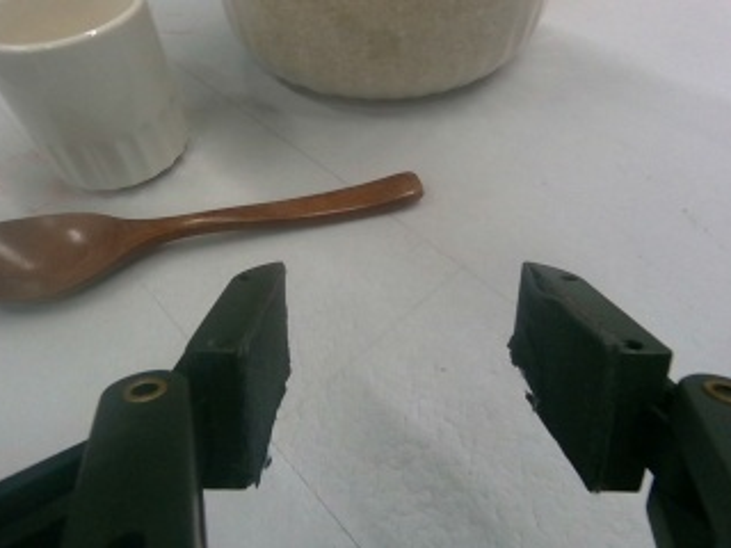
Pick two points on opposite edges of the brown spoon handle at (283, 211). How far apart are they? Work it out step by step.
Physical span: about 10.9 cm
Opposite edges: (152, 236), (421, 186)
Apparent span = sqrt((421 - 152)^2 + (236 - 186)^2) = 274 px
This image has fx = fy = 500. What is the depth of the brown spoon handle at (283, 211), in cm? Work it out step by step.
Distance from the camera = focal length * physical span / apparent span = 500 * 10.9 / 274 = 19.9 cm
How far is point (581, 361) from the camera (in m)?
0.078
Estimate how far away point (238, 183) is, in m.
0.219
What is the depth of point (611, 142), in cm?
22.7
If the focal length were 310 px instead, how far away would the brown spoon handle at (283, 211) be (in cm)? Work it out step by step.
Distance from the camera = focal length * physical span / apparent span = 310 * 10.9 / 274 = 12.3 cm
